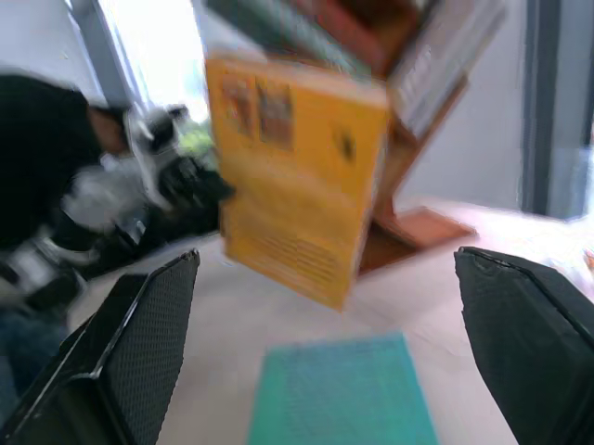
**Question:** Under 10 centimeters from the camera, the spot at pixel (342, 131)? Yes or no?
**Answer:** no

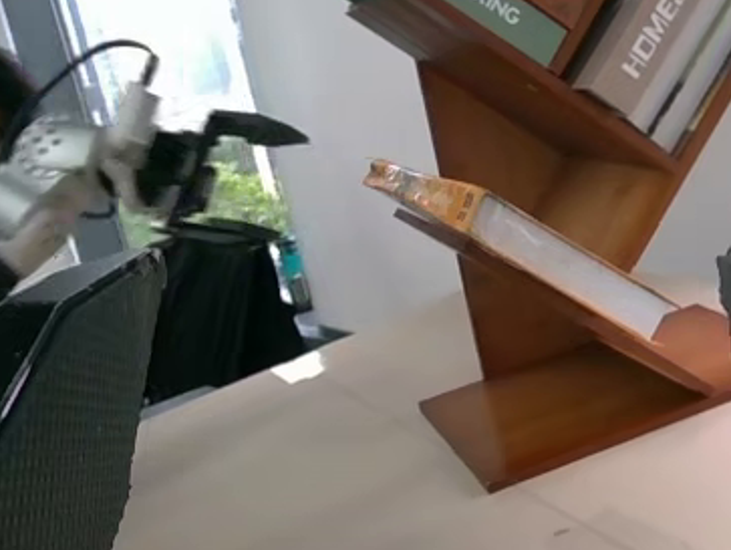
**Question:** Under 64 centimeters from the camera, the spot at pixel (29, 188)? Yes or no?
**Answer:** yes

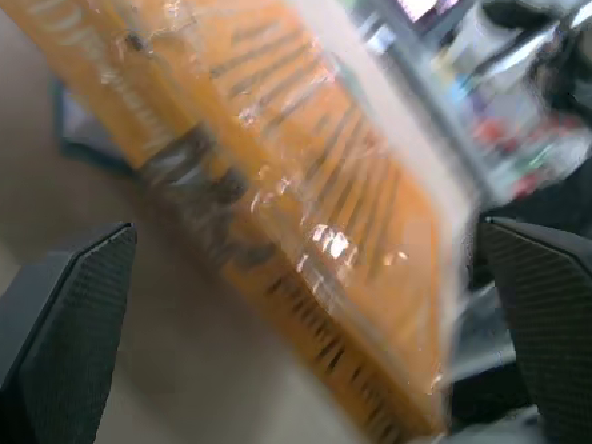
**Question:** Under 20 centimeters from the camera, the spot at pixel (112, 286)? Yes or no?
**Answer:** yes

